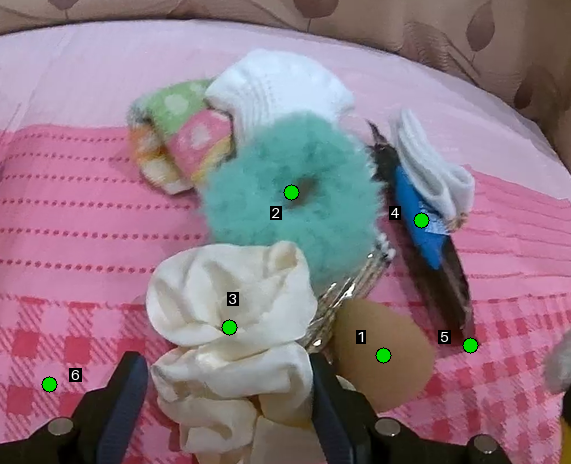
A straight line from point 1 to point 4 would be 4 in long.
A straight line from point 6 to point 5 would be 9 in long.
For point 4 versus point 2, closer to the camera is point 2.
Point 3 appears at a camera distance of 4 in.
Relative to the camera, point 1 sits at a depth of 5 in.
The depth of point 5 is 7 in.
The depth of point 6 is 4 in.
